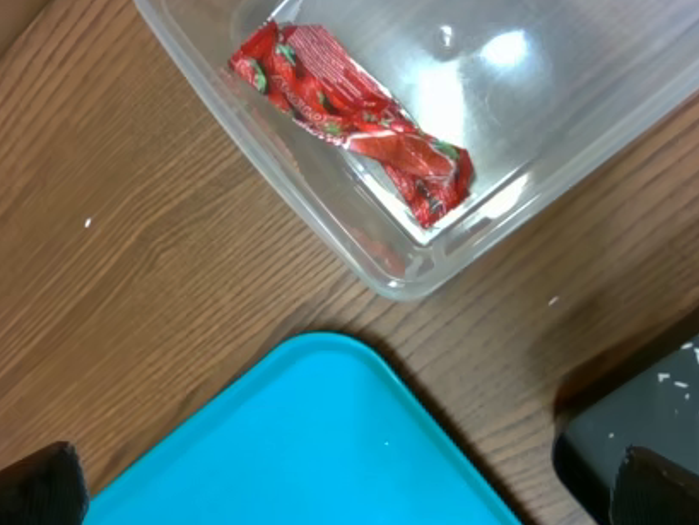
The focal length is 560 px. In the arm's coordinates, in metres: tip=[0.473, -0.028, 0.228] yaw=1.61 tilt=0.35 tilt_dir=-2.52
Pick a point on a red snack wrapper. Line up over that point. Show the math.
Red snack wrapper: at (291, 60)
Going straight down, the gripper lands at: (427, 279)
Error right in the picture ~ -0.067 m
Error up in the picture ~ 0.114 m
Picture right, in the arm's axes = (cos(yaw), sin(yaw)) = (cos(1.61), sin(1.61)) = (-0.039, 0.999)
Picture up, in the arm's axes = (-sin(yaw), cos(yaw)) = (-0.999, -0.039)
Move = error right * picture right + error up * picture up = -0.067 * (-0.039, 0.999) + 0.114 * (-0.999, -0.039) = (-0.111, -0.071) m
New position = tip + move = (0.473, -0.028) + (-0.111, -0.071) = (0.362, -0.099) m
Distance to move = sqrt((-0.111)**2 + (-0.071)**2) = 0.132 m
Lined up before the move (within 0.02 m)? 0.132 >= 0.02, so no
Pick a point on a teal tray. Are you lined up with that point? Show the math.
Teal tray: at (310, 483)
Going straight down, the gripper lands at: (427, 279)
Error right in the picture ~ -0.071 m
Error up in the picture ~ -0.134 m
Picture right, in the arm's axes = (cos(yaw), sin(yaw)) = (cos(1.61), sin(1.61)) = (-0.039, 0.999)
Picture up, in the arm's axes = (-sin(yaw), cos(yaw)) = (-0.999, -0.039)
Move = error right * picture right + error up * picture up = -0.071 * (-0.039, 0.999) + (-0.134) * (-0.999, -0.039) = (0.137, -0.066) m
New position = tip + move = (0.473, -0.028) + (0.137, -0.066) = (0.610, -0.094) m
Distance to move = sqrt(0.137**2 + (-0.066)**2) = 0.152 m
Lined up (within 0.02 m)? 0.152 >= 0.02, so no
